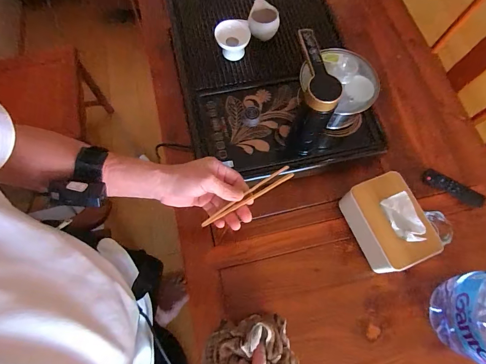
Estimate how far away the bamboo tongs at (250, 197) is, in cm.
48.8
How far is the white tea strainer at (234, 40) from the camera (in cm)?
74.9
